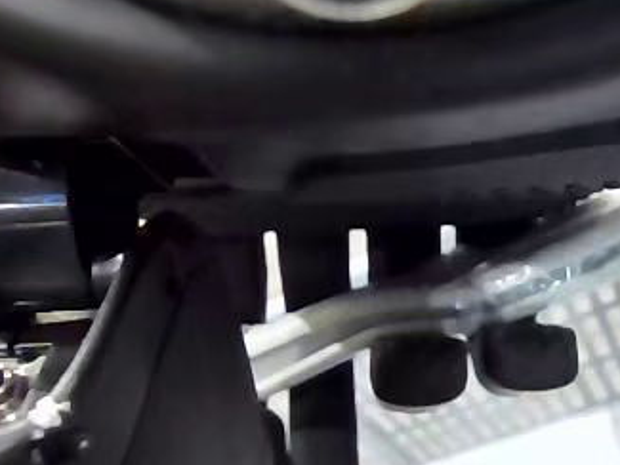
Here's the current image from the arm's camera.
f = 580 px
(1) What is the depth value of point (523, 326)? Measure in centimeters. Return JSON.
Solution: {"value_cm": 11.8}
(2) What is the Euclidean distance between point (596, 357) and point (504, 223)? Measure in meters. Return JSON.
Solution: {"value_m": 0.316}
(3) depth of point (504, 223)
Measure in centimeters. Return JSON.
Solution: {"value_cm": 10.1}
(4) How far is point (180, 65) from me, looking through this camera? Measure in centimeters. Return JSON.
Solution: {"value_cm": 4.9}
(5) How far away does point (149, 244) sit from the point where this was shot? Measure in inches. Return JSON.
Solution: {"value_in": 2.4}
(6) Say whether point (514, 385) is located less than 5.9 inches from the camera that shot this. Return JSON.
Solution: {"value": true}
